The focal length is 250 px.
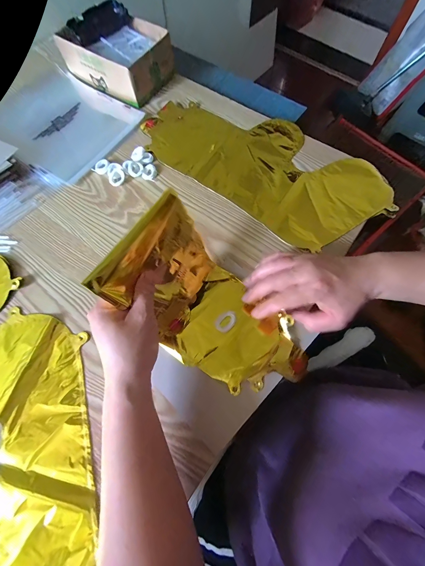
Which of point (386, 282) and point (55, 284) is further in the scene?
point (55, 284)

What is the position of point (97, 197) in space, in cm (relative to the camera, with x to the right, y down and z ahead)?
(-19.3, -14.4, 42.4)

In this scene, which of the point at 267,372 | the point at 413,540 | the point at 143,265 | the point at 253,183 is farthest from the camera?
the point at 253,183

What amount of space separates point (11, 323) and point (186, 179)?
0.338m

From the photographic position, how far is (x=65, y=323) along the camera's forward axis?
13.51 inches

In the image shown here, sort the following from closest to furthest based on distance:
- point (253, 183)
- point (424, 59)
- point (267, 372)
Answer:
1. point (267, 372)
2. point (253, 183)
3. point (424, 59)

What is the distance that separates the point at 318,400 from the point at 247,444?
0.158 meters

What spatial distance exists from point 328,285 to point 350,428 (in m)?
0.146

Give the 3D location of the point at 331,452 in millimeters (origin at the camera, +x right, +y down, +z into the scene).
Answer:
(120, 170, 253)

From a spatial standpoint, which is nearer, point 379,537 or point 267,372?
point 379,537

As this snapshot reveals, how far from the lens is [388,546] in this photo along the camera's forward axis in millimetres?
159

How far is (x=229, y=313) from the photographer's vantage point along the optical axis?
1.102 feet

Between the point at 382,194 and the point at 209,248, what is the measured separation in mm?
299

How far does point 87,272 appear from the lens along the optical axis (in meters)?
0.374

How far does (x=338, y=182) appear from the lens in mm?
419

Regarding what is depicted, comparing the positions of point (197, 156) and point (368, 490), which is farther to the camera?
point (197, 156)

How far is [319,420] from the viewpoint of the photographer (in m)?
0.314

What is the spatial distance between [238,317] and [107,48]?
54.9cm

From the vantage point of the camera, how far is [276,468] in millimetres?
328

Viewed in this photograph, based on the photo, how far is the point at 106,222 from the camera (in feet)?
1.329

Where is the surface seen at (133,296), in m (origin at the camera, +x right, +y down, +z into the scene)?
(-0.082, 0.015, 0.265)

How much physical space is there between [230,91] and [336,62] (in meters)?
2.301

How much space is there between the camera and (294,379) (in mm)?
310
